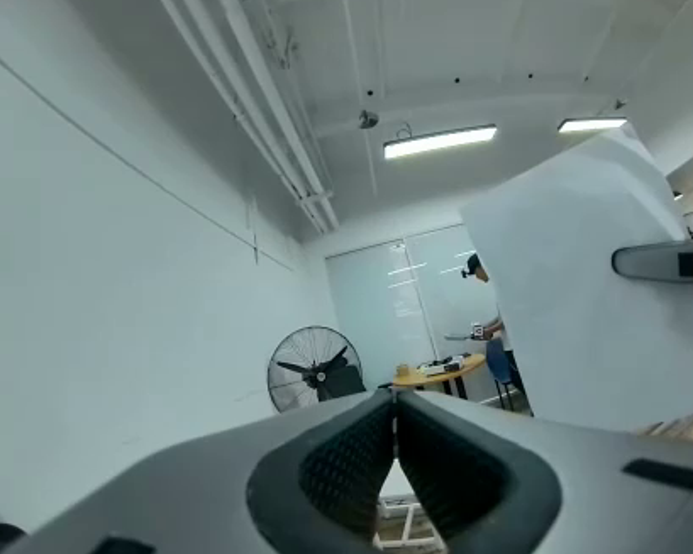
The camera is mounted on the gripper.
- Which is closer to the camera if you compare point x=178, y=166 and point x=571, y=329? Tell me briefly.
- The nearer one is point x=571, y=329.
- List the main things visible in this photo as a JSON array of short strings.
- ["gripper fingers", "standing fan", "table", "blue chair", "person in a dark cap", "ceiling lights", "ceiling pipes", "glass panels", "white walls"]
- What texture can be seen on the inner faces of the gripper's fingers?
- The inner faces are dark with a fine, repeated bumpy or grid-like texture.
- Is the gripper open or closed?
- Closed, with the fingertips together
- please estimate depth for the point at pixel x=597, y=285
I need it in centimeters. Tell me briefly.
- Approximately 16 cm.
